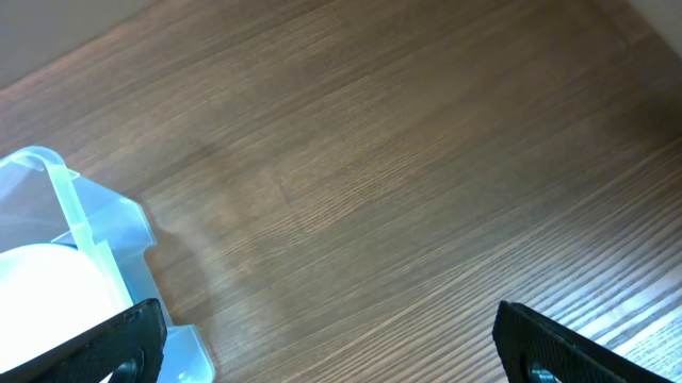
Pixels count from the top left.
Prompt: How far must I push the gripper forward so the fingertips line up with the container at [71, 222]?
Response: Looks like 164 mm.

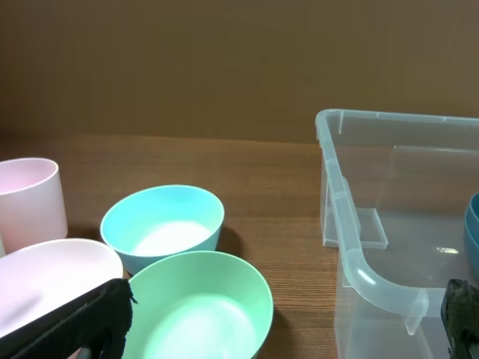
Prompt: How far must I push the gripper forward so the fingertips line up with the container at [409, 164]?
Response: Looks like 293 mm.

